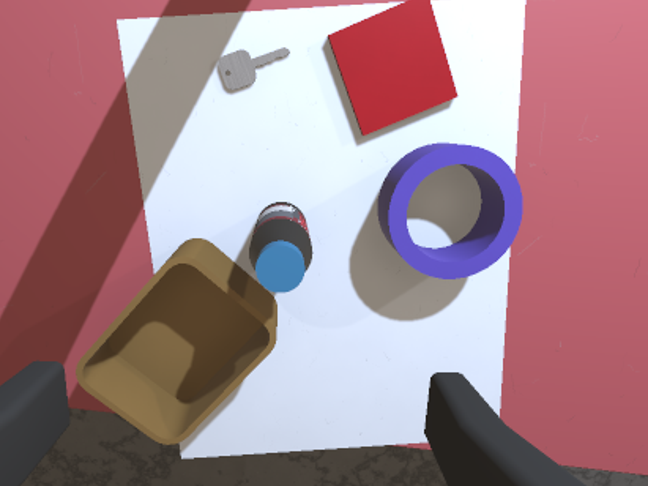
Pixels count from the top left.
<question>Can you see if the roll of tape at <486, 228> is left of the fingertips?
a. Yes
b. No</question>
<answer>b. No</answer>
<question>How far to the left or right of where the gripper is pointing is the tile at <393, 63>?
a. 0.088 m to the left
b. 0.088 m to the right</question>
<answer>b. 0.088 m to the right</answer>
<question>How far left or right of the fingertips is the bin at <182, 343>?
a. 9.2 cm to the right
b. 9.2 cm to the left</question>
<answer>b. 9.2 cm to the left</answer>
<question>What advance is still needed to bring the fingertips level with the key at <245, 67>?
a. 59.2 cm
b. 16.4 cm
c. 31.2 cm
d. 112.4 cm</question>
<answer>c. 31.2 cm</answer>
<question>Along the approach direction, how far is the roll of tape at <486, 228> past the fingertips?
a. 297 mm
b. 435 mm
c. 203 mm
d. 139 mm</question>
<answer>a. 297 mm</answer>
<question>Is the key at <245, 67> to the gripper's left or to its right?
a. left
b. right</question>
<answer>a. left</answer>
